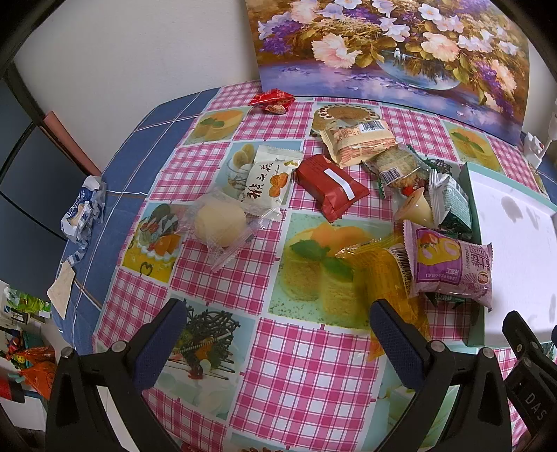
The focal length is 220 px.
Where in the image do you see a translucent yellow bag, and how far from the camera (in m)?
(387, 274), 0.151 m

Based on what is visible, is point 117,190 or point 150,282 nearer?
point 150,282

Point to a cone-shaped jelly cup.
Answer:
(416, 210)

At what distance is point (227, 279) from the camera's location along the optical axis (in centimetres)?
22.2

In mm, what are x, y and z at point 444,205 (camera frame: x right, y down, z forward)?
(164, -23, 166)

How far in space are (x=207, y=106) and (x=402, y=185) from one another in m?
0.45

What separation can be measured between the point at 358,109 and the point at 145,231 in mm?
407

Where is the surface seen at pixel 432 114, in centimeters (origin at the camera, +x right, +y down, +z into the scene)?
(29.4, -22.0, 29.1)

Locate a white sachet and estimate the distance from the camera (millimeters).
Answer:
(269, 180), 239 millimeters

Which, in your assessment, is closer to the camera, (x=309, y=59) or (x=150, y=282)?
(x=150, y=282)

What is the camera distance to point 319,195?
229 mm

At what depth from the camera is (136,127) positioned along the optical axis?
1.730 ft

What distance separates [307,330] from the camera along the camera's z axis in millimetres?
180

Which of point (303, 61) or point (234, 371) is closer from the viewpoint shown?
point (234, 371)

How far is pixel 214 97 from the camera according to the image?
0.46 metres

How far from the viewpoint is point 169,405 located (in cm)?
15.5

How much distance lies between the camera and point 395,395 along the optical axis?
128mm

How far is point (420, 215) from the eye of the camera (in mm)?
177

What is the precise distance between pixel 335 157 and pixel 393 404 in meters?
0.28

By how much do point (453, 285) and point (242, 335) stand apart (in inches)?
7.65

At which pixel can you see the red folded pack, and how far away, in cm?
[331, 189], 22.0 cm
